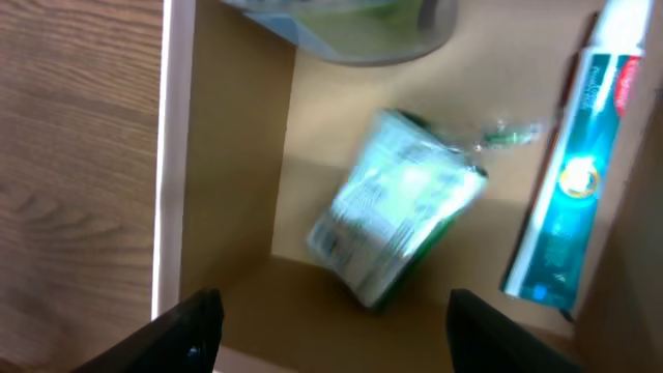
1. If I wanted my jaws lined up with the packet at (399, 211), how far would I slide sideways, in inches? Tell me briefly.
1.4 in to the right to line up with the packet at (399, 211).
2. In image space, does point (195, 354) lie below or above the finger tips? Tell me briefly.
Point (195, 354) appears below the finger tips in the frame.
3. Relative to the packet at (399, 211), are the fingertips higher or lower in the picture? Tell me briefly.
In the picture, the fingertips appear lower than the packet at (399, 211).
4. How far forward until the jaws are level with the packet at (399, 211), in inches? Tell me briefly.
About 2.9 in along the axis.
